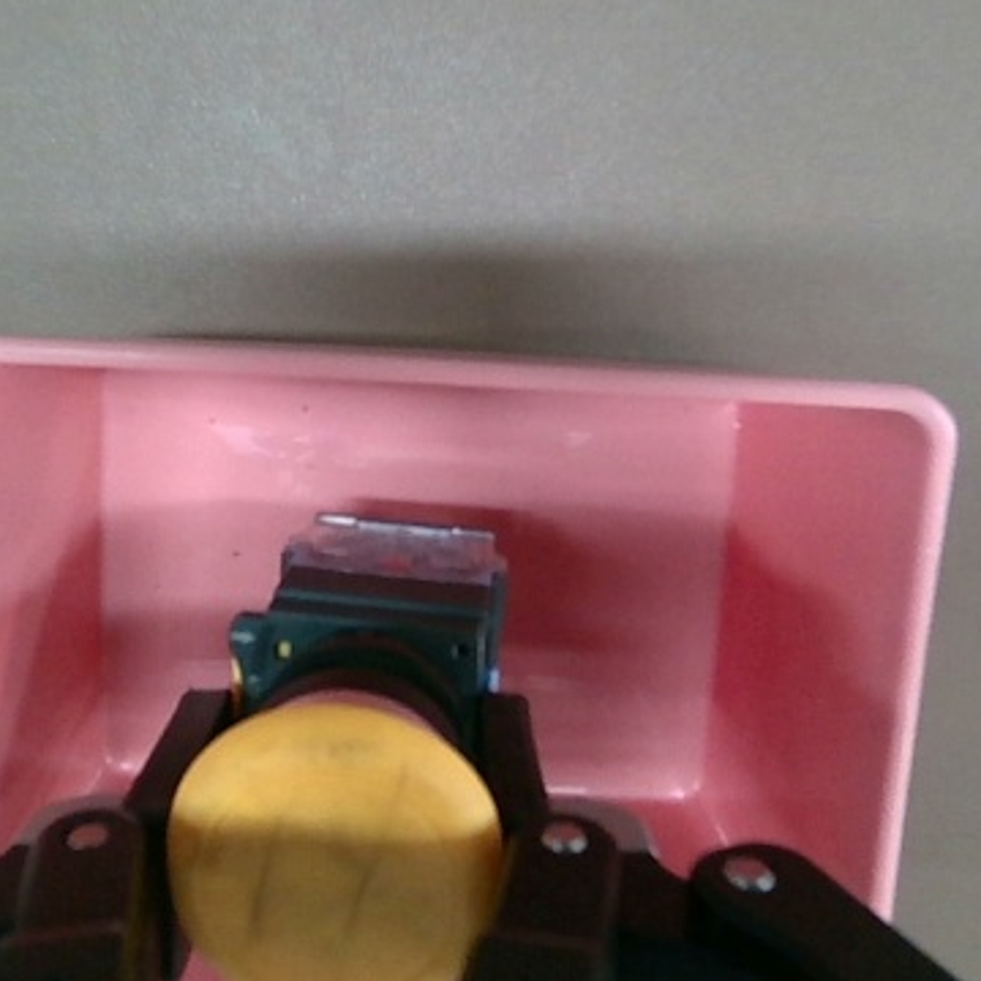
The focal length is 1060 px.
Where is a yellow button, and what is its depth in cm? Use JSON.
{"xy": [333, 832], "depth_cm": 11.6}
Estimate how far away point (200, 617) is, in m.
0.22
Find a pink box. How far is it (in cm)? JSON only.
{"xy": [723, 540], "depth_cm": 21.9}
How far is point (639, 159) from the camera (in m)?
0.21
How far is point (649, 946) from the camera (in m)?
0.11
